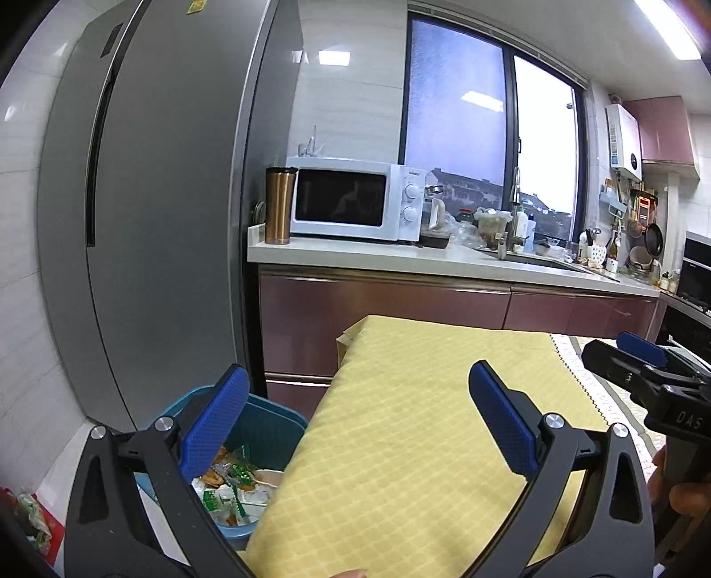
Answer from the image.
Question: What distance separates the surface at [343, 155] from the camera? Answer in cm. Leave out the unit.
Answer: 112.1

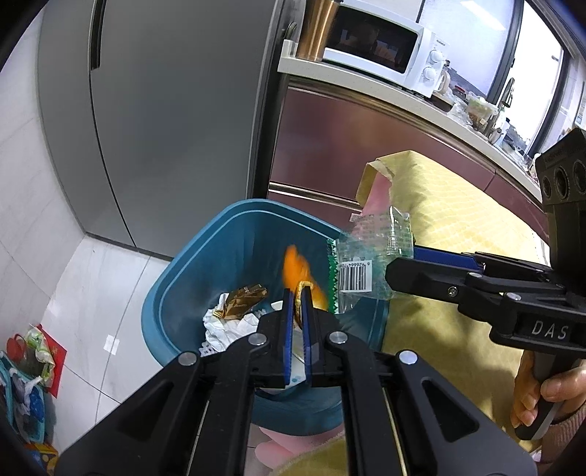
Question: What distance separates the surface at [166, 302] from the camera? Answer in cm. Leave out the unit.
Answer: 16.9

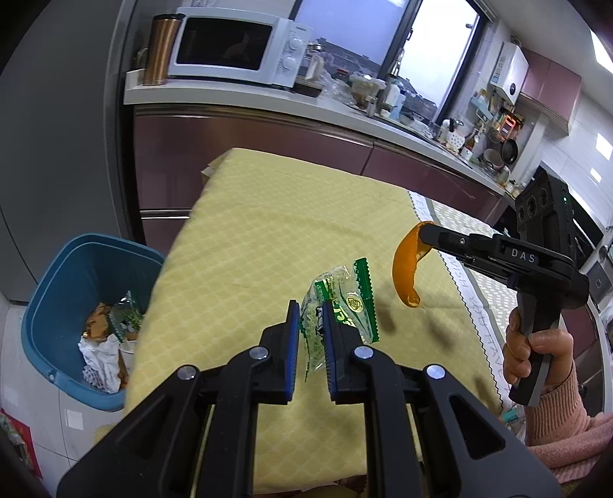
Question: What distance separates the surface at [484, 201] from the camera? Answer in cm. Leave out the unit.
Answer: 132.2

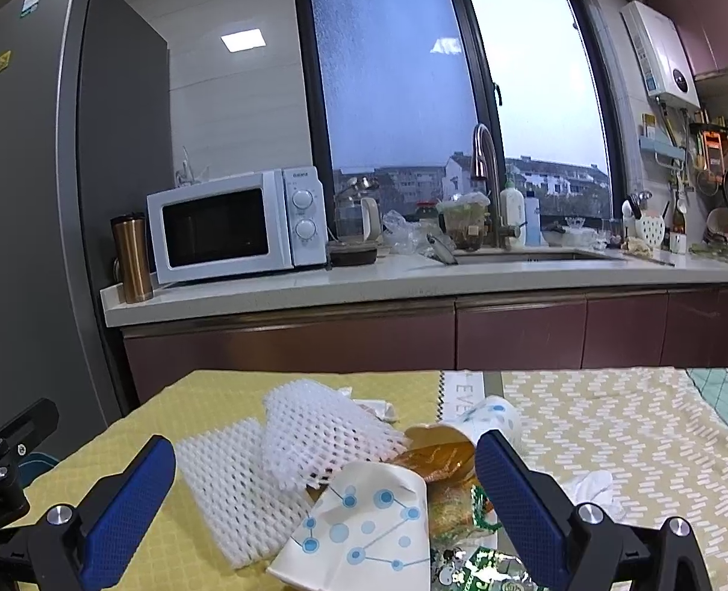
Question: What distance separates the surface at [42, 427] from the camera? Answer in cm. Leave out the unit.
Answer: 11.8

